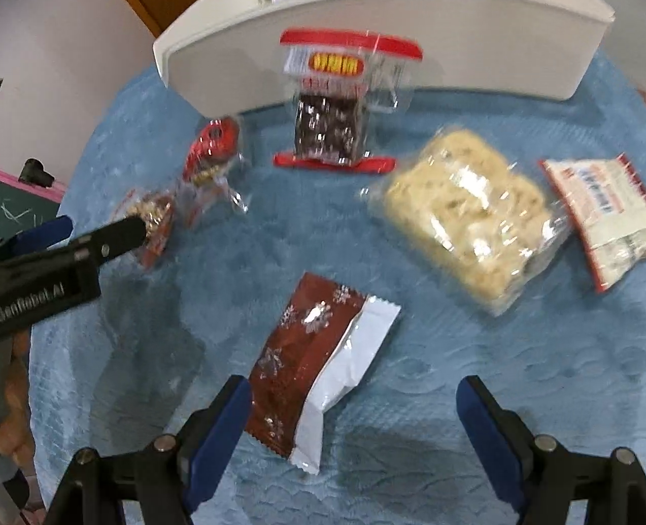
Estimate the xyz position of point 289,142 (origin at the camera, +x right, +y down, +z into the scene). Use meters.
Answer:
(-0.023, -0.080, 0.196)

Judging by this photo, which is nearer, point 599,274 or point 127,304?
point 599,274

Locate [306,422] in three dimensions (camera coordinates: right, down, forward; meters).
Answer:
(-0.008, 0.065, 0.116)

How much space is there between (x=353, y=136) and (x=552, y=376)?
6.15 inches

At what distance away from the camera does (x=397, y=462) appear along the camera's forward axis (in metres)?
0.11

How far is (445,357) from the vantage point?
12.3 centimetres

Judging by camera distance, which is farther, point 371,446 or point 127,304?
point 127,304

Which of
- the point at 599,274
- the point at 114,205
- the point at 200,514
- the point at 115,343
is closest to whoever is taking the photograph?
the point at 599,274

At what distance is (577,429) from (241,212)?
0.22 metres

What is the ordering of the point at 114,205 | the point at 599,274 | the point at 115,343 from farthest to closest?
the point at 114,205 → the point at 115,343 → the point at 599,274

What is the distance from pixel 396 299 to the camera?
139 millimetres

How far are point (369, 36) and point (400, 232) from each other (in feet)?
0.34

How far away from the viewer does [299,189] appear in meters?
0.18

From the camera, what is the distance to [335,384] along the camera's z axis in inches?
4.61

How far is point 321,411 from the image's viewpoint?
114mm

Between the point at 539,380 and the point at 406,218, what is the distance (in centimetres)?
9.4

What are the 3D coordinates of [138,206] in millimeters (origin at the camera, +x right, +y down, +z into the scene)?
(-125, -41, 182)

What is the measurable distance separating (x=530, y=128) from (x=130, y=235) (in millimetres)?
242

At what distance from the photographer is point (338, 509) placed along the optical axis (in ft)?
0.36

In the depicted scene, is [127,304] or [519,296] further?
[127,304]

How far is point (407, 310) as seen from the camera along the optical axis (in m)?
0.14

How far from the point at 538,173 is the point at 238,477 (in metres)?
0.23

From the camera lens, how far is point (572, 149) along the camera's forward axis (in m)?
0.14
